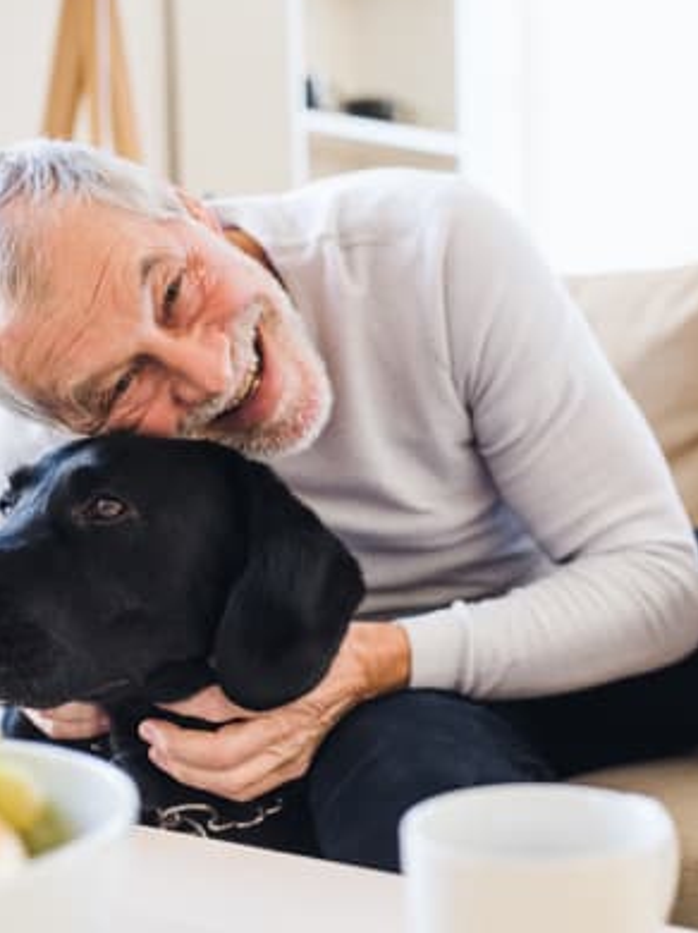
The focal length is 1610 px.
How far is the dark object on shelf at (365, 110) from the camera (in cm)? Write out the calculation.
Edge pixels: (341, 103), (396, 111)
True span ≈ 12.7 cm
Span in pixels = sqrt((396 - 341)^2 + (111 - 103)^2) = 56 px
Distance from the camera = focal length * true span / span in pixels = 1610 * 12.7 / 56 = 365.1 cm
